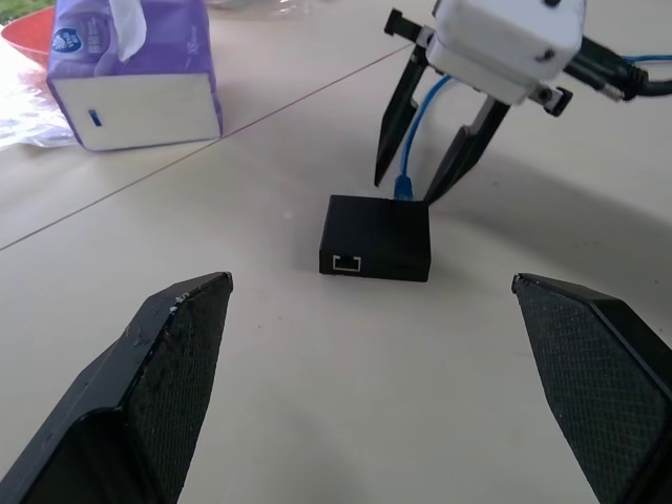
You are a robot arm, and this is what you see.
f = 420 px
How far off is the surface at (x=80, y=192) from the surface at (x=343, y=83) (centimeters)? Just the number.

20.0

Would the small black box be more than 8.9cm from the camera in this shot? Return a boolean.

True

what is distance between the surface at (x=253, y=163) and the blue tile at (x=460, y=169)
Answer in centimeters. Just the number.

Not in this picture

